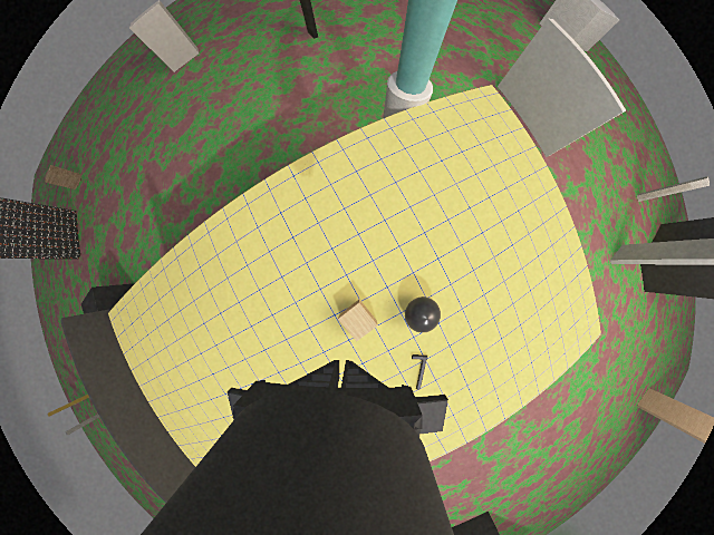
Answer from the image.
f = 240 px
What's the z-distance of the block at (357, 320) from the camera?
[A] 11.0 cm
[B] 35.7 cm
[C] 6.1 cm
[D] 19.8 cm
B
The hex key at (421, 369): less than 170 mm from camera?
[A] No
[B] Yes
A
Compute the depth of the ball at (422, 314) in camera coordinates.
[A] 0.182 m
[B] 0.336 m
B
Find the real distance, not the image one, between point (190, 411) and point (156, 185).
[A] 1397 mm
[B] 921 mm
A
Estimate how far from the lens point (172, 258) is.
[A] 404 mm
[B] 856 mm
A
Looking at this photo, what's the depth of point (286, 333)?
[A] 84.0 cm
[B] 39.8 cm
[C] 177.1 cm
B
